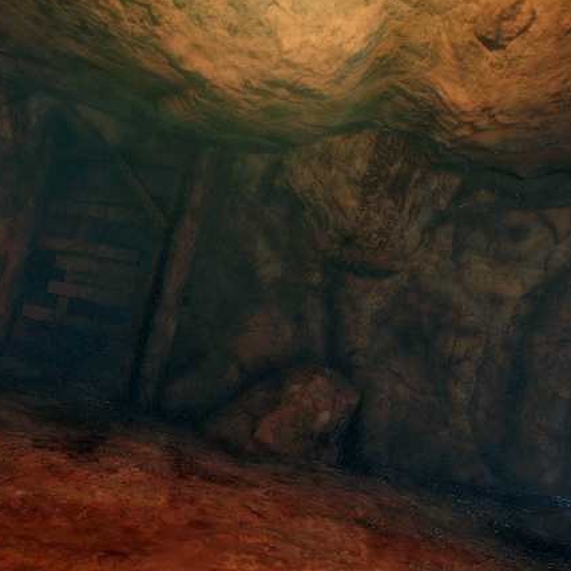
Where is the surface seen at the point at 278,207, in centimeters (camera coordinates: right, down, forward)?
(-13, -137, 810)

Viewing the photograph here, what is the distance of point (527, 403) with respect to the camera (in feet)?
28.1

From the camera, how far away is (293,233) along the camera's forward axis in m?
7.92

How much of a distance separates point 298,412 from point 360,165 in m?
3.79

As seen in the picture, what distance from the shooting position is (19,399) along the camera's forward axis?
494 cm

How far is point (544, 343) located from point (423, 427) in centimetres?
345

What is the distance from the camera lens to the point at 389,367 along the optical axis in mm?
7836

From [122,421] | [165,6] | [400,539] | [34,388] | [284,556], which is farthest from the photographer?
[34,388]

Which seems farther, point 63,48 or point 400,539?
point 63,48

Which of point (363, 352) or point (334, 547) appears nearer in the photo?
point (334, 547)

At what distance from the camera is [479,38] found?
4.40 m

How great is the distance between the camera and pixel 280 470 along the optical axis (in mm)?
4807

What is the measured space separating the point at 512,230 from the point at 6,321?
9.39 meters

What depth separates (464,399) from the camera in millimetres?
7703

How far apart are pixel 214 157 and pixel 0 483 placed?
226 inches

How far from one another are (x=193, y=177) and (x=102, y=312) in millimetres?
4110

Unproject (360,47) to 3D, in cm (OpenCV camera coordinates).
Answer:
(78, -244, 482)

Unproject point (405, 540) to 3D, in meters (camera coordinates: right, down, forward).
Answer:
(1.00, 2.14, 3.35)

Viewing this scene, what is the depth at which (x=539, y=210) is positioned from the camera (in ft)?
24.6

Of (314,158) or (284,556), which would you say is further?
(314,158)

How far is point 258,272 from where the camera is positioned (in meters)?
8.37

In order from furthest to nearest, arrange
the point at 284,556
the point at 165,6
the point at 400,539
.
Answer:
the point at 165,6 > the point at 400,539 > the point at 284,556

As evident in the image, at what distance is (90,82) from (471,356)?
8008 millimetres
